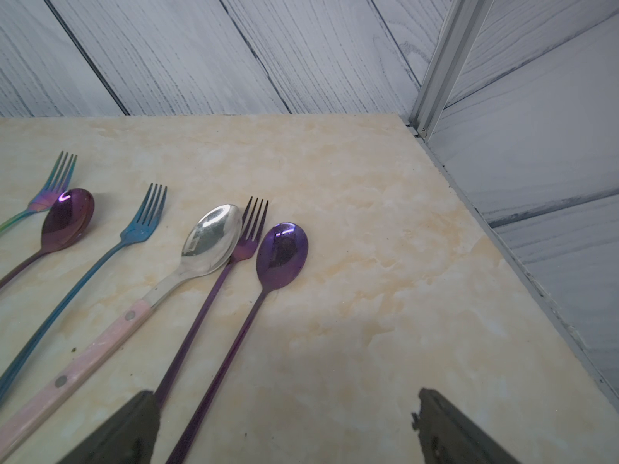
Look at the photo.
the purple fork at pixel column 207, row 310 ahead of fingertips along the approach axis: 8 centimetres.
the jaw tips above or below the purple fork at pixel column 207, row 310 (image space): Below.
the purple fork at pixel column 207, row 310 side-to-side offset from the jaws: 6 centimetres to the left.
